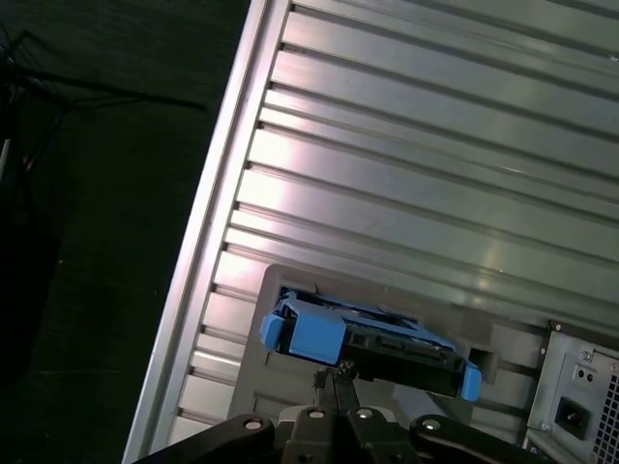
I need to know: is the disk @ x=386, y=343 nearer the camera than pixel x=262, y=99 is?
yes
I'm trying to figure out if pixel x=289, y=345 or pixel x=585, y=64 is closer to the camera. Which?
pixel x=289, y=345
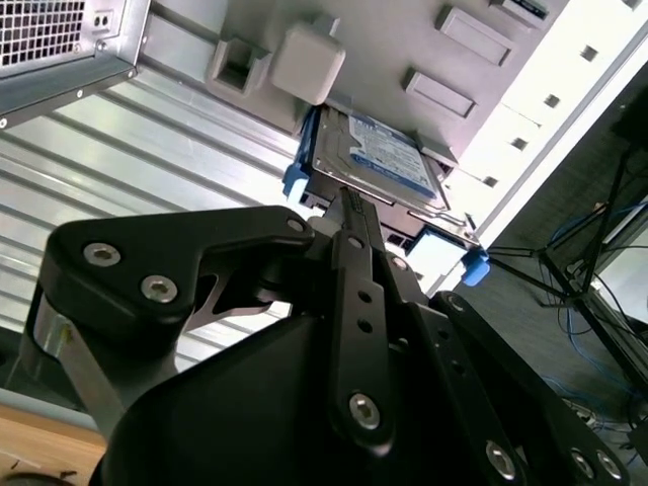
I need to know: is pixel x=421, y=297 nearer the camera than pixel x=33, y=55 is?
yes
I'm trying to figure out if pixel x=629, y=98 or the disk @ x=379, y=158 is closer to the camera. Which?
the disk @ x=379, y=158
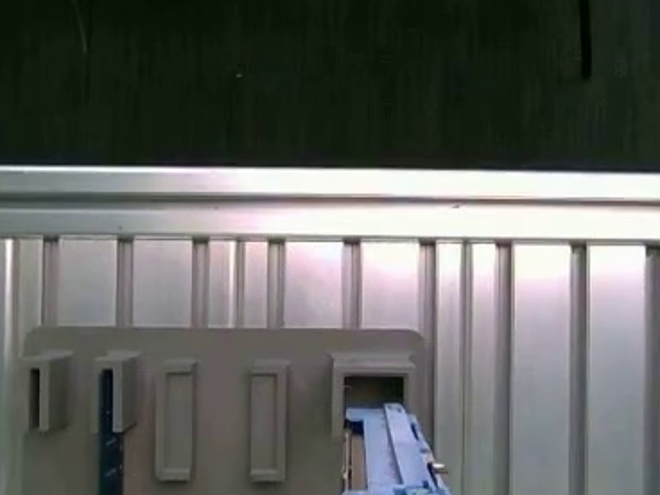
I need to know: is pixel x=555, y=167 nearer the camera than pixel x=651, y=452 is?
no
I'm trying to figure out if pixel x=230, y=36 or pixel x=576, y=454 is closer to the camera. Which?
pixel x=576, y=454
